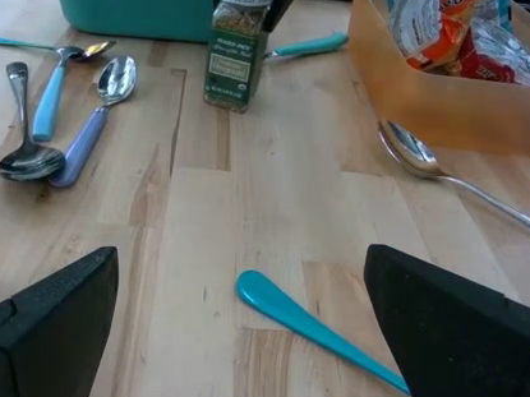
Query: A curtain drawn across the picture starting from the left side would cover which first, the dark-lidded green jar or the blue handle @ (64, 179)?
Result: the blue handle
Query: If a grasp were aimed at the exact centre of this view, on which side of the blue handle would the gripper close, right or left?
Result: right
